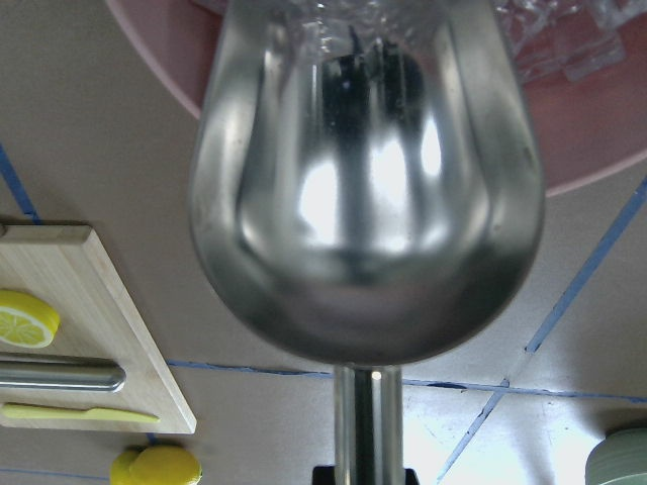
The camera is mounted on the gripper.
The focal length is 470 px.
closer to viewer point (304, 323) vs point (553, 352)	Point (304, 323).
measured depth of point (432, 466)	64 cm.
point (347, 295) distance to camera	10 cm.
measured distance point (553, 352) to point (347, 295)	38 cm.
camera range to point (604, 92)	17 cm.
